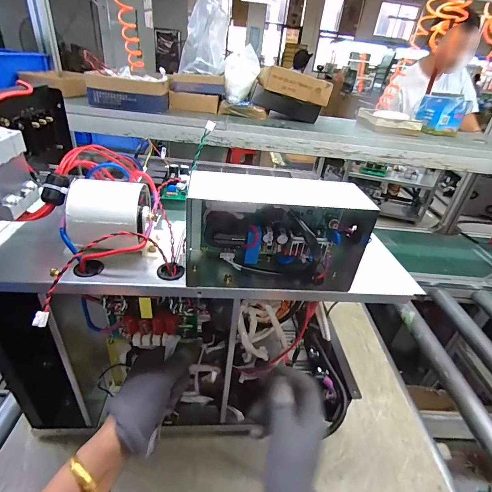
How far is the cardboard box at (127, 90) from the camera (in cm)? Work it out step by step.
Endpoints: (86, 89), (168, 96)
True span ≈ 20.3 cm
Span in the image = √((168 - 86)² + (96 - 89)²) = 82 px
Focal length ≈ 300 px
Distance = focal length · true span / span in the image = 300 · 20.3 / 82 = 74.3 cm
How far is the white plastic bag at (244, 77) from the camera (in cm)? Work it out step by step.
Endpoints: (242, 48), (242, 101)
True span ≈ 14.7 cm
Span in the image = 101 - 48 = 53 px
Distance = focal length · true span / span in the image = 300 · 14.7 / 53 = 83.2 cm
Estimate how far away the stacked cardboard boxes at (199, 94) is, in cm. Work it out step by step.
Endpoints: (169, 93), (223, 93)
True span ≈ 14.7 cm
Span in the image = 223 - 169 = 54 px
Distance = focal length · true span / span in the image = 300 · 14.7 / 54 = 81.7 cm
